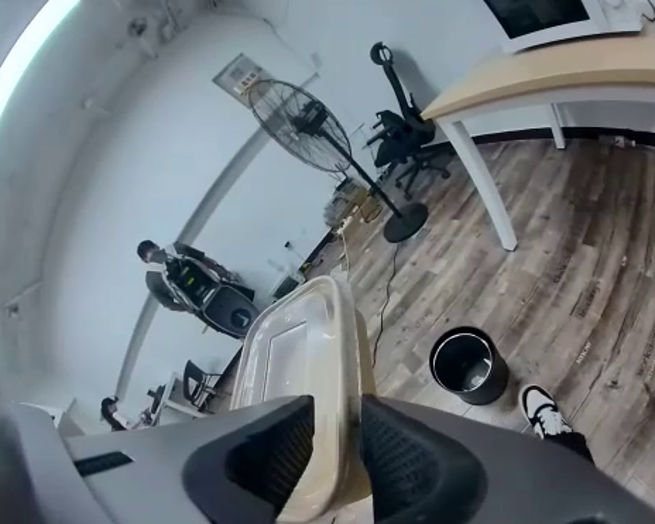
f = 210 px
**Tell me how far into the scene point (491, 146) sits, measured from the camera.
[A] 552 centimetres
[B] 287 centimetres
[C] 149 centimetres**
[C]

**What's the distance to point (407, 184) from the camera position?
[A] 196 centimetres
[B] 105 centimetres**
[A]

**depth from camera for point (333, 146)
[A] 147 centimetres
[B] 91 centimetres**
[A]

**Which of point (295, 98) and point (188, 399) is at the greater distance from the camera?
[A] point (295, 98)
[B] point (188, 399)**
[B]

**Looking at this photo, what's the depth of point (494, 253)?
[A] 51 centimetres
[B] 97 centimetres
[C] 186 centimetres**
[B]

